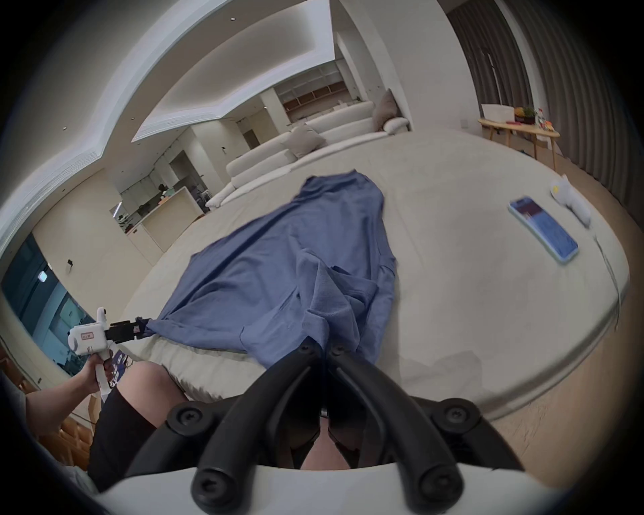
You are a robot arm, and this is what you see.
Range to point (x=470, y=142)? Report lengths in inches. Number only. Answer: 18.5
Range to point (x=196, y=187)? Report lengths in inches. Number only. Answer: 190.4
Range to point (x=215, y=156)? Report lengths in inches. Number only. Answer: 172.6
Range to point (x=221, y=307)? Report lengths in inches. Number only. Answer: 13.2
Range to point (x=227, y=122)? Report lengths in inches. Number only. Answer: 196.5
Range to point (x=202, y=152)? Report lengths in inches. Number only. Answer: 156.3
